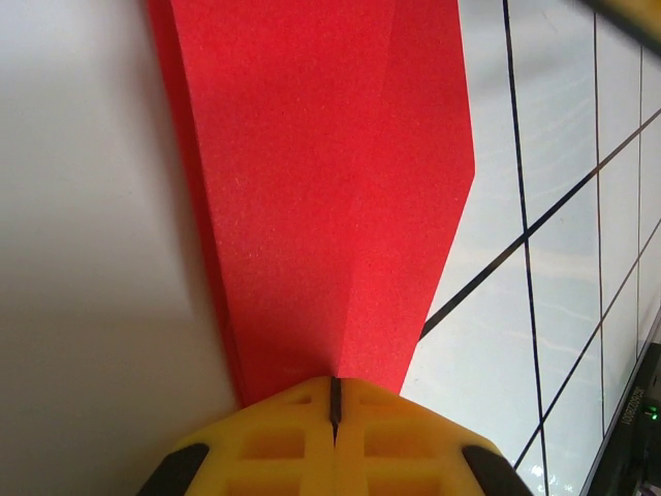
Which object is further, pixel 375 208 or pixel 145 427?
pixel 375 208

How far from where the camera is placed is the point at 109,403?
0.07 m

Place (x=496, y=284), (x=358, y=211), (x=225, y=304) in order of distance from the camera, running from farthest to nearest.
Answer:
(x=496, y=284), (x=358, y=211), (x=225, y=304)

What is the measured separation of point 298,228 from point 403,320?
4.7cm

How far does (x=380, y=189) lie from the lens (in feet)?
0.34

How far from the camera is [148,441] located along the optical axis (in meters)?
0.07

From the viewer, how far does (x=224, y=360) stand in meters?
0.08

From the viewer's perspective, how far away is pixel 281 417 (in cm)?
7.2

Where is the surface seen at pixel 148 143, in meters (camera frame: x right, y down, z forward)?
(-0.029, -0.017, 0.065)

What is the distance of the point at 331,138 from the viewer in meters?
0.09

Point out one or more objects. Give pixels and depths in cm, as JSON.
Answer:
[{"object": "red paper", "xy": [321, 186], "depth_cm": 8.7}]

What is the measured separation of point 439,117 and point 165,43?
0.08 meters

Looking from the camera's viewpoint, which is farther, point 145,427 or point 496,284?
point 496,284

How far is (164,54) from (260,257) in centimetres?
3.8

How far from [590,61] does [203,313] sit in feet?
0.74

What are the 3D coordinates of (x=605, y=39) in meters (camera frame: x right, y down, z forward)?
(0.148, -0.112, 0.216)

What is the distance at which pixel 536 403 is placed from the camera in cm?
19.5

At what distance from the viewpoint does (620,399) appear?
0.33 m
